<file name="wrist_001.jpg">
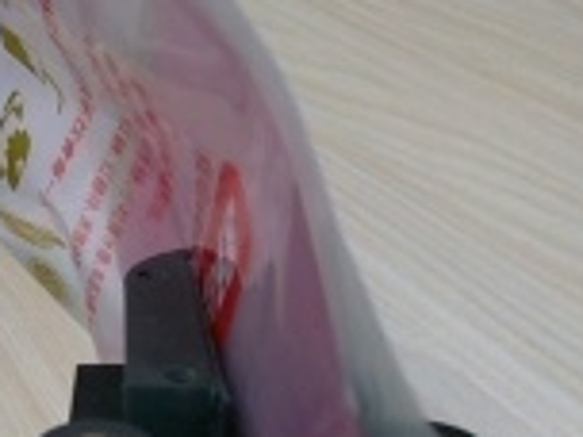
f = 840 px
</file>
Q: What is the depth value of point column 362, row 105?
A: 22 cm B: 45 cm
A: B
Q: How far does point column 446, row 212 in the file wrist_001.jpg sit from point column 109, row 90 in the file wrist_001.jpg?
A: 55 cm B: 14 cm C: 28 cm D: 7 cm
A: C
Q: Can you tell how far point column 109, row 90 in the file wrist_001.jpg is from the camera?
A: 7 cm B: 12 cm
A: B
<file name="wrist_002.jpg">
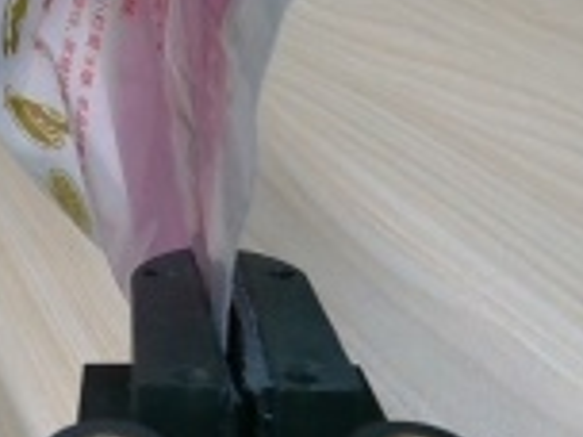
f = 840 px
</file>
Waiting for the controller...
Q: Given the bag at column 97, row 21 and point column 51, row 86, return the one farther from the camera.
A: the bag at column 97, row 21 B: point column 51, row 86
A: B
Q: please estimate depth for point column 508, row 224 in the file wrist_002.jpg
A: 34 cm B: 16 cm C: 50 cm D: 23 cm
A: A
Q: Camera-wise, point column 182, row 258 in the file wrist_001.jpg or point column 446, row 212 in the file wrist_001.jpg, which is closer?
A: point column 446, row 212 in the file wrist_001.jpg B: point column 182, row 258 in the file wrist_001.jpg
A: B
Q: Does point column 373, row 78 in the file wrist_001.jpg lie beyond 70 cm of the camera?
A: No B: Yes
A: A
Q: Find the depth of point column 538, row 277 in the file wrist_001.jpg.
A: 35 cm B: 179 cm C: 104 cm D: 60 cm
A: A
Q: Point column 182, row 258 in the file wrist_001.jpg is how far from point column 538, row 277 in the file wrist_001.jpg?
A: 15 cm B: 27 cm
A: B
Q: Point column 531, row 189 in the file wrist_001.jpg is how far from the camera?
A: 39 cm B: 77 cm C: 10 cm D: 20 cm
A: A
